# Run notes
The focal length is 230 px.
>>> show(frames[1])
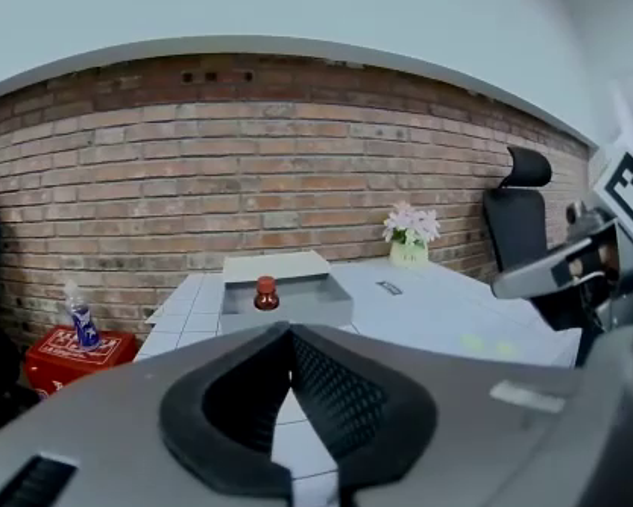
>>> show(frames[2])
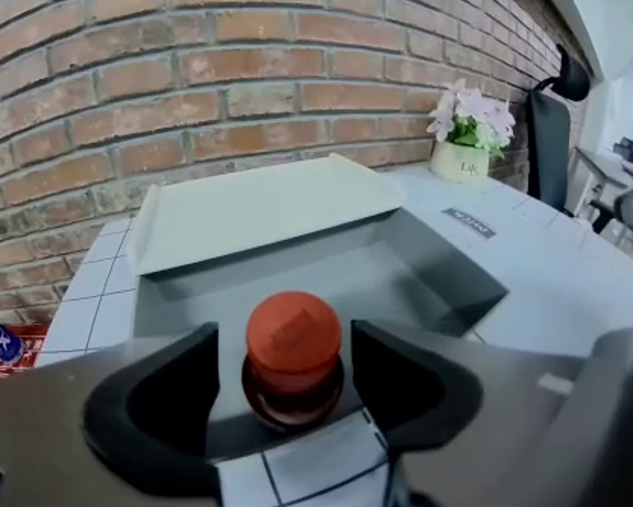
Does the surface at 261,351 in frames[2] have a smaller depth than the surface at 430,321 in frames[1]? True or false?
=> True
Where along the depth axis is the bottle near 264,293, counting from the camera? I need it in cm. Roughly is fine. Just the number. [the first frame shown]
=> 38
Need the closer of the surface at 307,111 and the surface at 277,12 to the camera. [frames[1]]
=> surface at 277,12
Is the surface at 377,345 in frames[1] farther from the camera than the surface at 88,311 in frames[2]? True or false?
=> False
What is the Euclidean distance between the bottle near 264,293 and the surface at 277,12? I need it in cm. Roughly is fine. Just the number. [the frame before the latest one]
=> 71
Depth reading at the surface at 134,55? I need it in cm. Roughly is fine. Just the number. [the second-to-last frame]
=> 37
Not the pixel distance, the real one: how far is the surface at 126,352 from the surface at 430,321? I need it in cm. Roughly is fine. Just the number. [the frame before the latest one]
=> 86
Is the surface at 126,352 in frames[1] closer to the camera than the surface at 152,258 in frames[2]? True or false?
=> False
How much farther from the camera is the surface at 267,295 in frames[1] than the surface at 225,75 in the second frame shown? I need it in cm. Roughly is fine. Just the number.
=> 14
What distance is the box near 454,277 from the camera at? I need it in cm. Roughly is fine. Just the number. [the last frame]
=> 19
